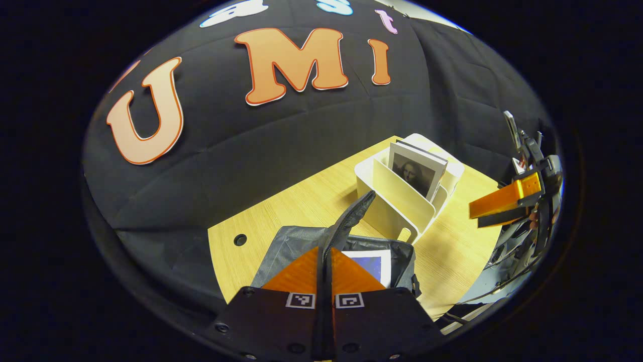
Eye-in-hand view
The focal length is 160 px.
farther from viewpoint the surface at column 362, row 97 vs the schoolbag @ column 301, row 241 ... the surface at column 362, row 97
the surface at column 335, row 279 depth ... 9 cm
depth at the surface at column 310, row 145 ... 61 cm
the surface at column 344, row 115 z distance from camera ... 62 cm
